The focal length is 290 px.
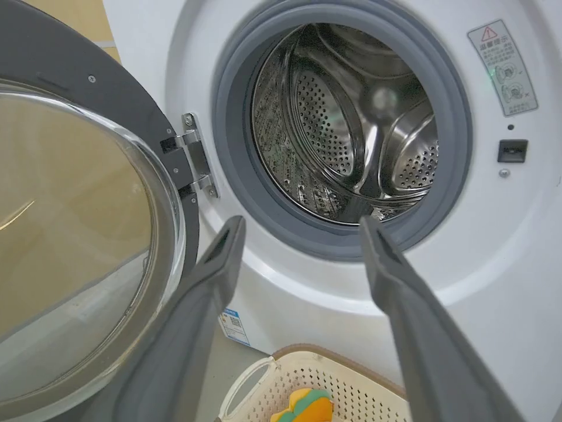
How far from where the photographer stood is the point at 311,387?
20.09 inches

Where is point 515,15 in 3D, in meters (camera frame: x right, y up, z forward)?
(0.182, 0.152, 0.203)

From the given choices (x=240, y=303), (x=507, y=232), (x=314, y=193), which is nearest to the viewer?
(x=507, y=232)

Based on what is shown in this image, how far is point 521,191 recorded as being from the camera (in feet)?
0.837

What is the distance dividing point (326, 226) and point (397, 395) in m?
0.263

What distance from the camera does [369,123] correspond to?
0.671 m

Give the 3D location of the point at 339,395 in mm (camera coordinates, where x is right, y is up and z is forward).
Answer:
(100, -316, 481)

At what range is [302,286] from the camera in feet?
1.579

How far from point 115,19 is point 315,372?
0.635 metres

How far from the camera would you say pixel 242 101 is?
41.2cm

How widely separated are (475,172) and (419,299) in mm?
261

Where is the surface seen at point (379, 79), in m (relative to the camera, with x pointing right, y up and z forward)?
(0.218, 0.292, 0.620)

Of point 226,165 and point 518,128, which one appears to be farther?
point 226,165

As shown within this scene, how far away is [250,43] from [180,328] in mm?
344

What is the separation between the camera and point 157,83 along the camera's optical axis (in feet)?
1.379

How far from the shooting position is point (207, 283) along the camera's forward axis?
79mm

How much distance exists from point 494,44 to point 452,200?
14.5 cm

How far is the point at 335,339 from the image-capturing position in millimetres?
482

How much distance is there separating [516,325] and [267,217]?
34.7 centimetres

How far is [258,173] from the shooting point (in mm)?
486

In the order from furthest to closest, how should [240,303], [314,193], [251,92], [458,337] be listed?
[314,193] → [240,303] → [251,92] → [458,337]

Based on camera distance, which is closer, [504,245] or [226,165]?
[504,245]

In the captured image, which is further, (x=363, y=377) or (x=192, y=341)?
(x=363, y=377)
